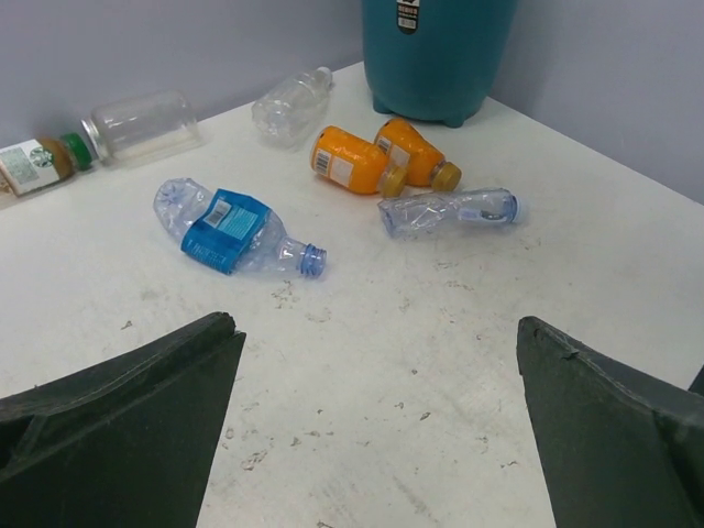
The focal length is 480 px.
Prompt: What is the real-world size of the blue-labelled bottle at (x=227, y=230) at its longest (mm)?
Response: ~200 millimetres

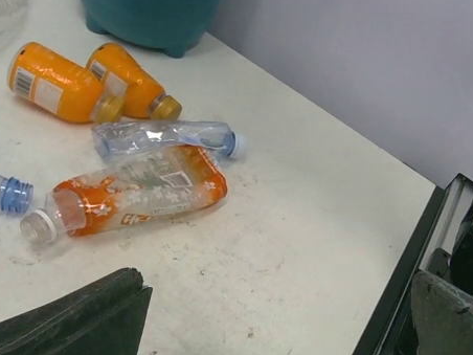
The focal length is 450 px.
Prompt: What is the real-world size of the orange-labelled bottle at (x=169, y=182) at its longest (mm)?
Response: ~202 millimetres

